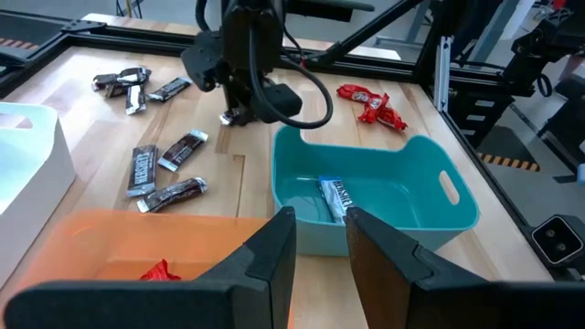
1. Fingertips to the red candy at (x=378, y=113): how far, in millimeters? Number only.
444
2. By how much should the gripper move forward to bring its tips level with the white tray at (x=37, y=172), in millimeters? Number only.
159
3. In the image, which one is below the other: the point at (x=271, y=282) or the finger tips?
the point at (x=271, y=282)
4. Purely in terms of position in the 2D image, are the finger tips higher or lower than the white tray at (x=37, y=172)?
lower
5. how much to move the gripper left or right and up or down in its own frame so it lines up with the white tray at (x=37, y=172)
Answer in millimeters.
left: 252, down: 43
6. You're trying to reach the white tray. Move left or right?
left
